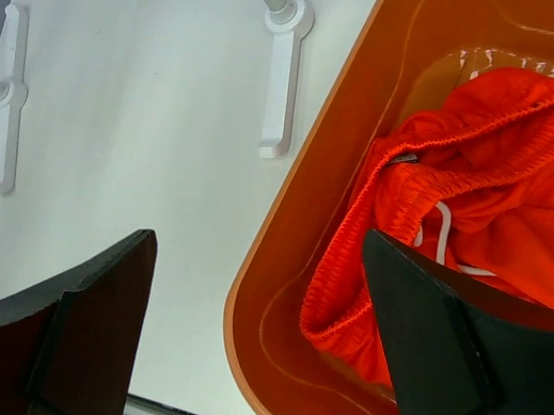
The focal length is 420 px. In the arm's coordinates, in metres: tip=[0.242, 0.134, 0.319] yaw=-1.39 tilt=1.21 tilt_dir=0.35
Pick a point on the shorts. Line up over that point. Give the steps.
Shorts: at (515, 169)
Spot straight below the gripper: (388, 285)
Offset right in the picture ≈ 0.114 m
Offset up in the picture ≈ 0.076 m
Picture right, in the arm's axes = (cos(yaw), sin(yaw)) = (cos(-1.39), sin(-1.39)) = (0.180, -0.984)
Picture up, in the arm's axes = (-sin(yaw), cos(yaw)) = (0.984, 0.180)
Move = offset right × picture right + offset up × picture up = 0.114 × (0.180, -0.984) + 0.076 × (0.984, 0.180) = (0.095, -0.098) m
Target = tip + move = (0.242, 0.134) + (0.095, -0.098) = (0.337, 0.036) m
Length of the move = √(0.095² + (-0.098)²) = 0.136 m
Lined up to begin with (within 0.02 m)? 0.136 ≥ 0.02, so no
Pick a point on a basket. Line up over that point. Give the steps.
Basket: at (344, 137)
Spot straight below the gripper: (388, 285)
Offset right in the picture ≈ -0.007 m
Offset up in the picture ≈ 0.113 m
Picture right, in the arm's axes = (cos(yaw), sin(yaw)) = (cos(-1.39), sin(-1.39)) = (0.180, -0.984)
Picture up, in the arm's axes = (-sin(yaw), cos(yaw)) = (0.984, 0.180)
Move = offset right × picture right + offset up × picture up = -0.007 × (0.180, -0.984) + 0.113 × (0.984, 0.180) = (0.110, 0.027) m
Target = tip + move = (0.242, 0.134) + (0.110, 0.027) = (0.352, 0.161) m
Length of the move = √(0.110² + 0.027²) = 0.113 m
Lined up to begin with (within 0.02 m)? 0.113 ≥ 0.02, so no
